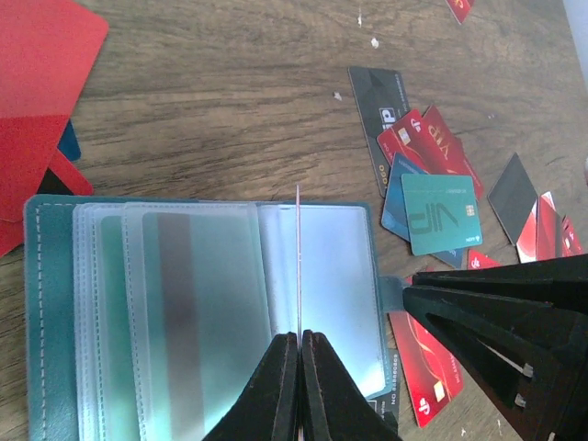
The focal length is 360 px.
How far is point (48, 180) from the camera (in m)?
0.12
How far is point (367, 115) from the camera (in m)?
0.23
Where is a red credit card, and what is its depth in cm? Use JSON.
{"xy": [62, 179], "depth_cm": 12.4}
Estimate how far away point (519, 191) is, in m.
0.34
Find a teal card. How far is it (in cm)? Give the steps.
Position in the image: (439, 201)
Edges: (435, 175), (448, 249)
Size in the image = √((448 − 435)² + (249 − 175)²) = 75 px
Real size ≈ 5.3 cm
Distance from the camera = focal length × real size / size in the image = 360 × 5.3 / 75 = 25.4 cm
